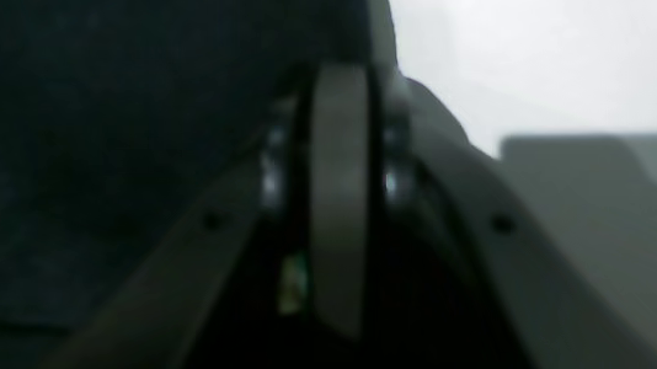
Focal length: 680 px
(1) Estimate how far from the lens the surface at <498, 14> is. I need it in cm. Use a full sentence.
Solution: The distance from the camera to the surface at <498, 14> comes out to 15.2 cm.
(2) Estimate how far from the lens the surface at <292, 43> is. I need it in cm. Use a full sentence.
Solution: The distance from the camera to the surface at <292, 43> comes out to 14.6 cm.
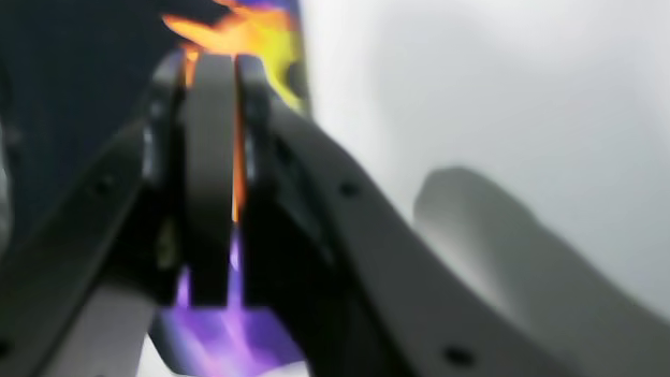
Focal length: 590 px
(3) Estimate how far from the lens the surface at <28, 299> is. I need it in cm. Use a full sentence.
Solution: The distance from the camera to the surface at <28, 299> comes out to 6.2 cm.
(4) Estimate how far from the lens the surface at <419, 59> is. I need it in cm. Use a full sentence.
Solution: The distance from the camera to the surface at <419, 59> comes out to 22.4 cm.
